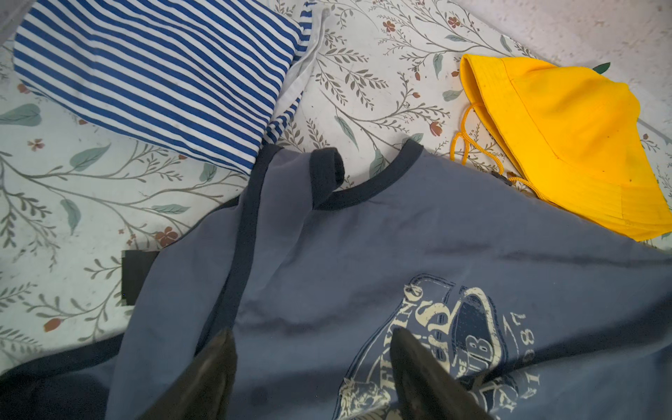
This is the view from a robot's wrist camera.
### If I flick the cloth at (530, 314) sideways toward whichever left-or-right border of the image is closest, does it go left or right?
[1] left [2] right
[2]

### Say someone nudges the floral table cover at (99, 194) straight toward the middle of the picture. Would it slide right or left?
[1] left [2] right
[2]

